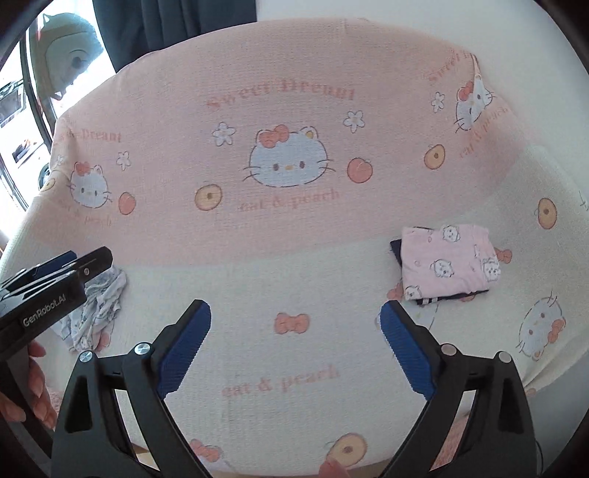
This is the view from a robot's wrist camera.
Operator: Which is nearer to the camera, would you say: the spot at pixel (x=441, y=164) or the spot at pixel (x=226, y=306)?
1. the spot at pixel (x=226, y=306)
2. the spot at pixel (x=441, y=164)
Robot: 1.
